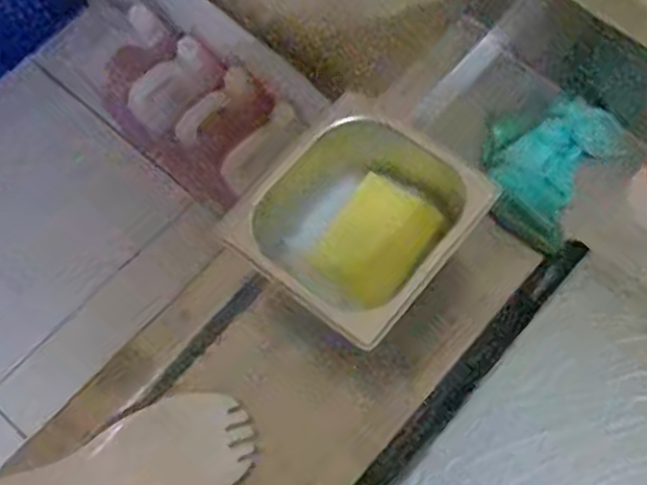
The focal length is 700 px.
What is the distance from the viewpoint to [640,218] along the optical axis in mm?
632

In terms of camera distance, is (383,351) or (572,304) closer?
(572,304)

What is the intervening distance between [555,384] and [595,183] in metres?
0.291

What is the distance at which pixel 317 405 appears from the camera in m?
0.602

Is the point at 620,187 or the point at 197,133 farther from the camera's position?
the point at 620,187

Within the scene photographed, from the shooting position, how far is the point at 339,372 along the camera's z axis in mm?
607

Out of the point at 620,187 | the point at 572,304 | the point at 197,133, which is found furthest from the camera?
the point at 620,187

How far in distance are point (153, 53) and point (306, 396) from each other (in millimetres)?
295

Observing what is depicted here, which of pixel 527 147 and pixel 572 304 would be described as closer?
pixel 572 304

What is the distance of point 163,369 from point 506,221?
33.5 centimetres

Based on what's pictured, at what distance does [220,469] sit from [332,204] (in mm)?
248

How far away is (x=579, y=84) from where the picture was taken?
665 millimetres

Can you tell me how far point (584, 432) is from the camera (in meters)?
0.407

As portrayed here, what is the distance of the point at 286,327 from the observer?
623mm

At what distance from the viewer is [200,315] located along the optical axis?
63.9cm

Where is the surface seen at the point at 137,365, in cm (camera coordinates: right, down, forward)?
(-16.0, 10.9, 63.1)

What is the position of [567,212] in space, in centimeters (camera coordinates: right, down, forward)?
(23.1, -2.8, 64.7)

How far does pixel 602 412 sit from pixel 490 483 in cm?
8.6

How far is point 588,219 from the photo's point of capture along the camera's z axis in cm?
64.2

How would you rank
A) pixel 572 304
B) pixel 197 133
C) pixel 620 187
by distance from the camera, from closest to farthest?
pixel 572 304
pixel 197 133
pixel 620 187

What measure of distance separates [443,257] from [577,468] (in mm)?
198

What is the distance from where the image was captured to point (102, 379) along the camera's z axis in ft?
2.060

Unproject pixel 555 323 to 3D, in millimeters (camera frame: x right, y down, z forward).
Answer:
(152, 53, 445)
